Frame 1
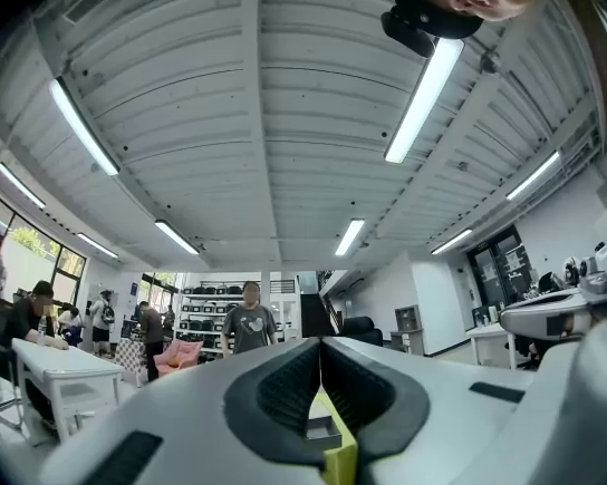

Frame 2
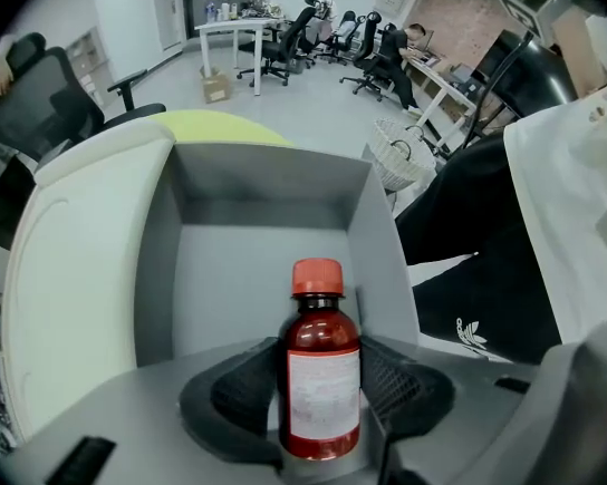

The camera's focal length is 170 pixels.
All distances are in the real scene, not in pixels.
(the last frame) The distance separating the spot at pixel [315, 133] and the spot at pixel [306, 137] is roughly 0.11 m.
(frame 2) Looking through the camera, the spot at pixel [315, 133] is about 1.34 m away.
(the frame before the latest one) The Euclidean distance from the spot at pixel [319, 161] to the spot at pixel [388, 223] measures 1.68 m.
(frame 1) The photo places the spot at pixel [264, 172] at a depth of 1.74 m.
